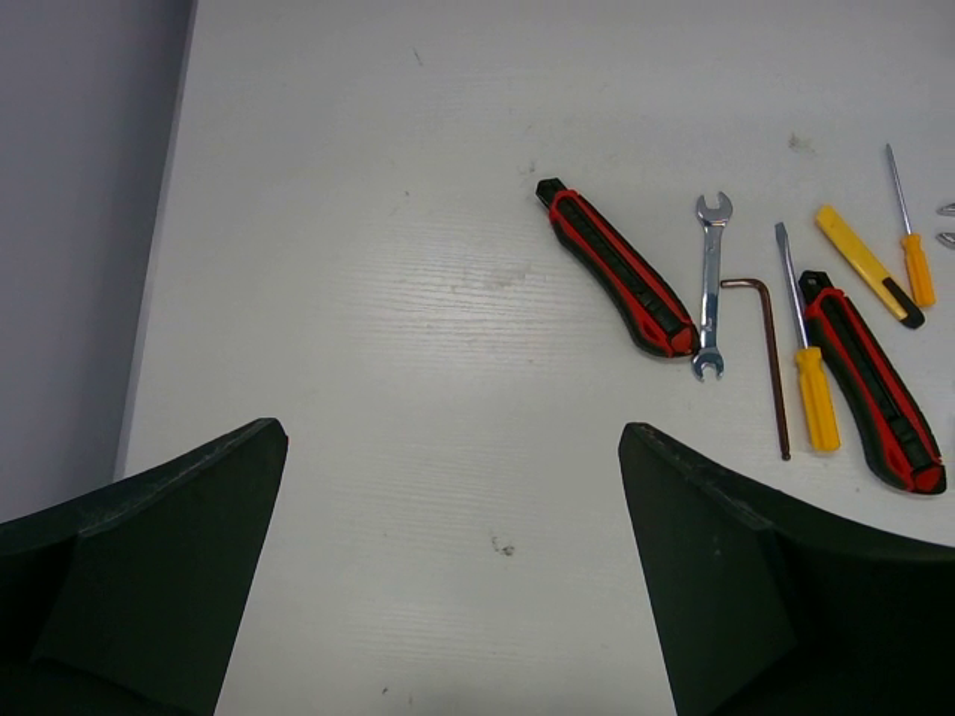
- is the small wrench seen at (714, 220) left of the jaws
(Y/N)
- N
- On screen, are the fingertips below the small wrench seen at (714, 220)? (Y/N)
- Y
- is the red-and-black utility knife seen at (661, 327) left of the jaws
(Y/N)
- N
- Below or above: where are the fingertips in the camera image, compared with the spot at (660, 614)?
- above
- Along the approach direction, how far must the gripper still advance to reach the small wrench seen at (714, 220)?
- 261 millimetres
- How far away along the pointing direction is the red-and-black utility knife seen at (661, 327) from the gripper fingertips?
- 184 millimetres
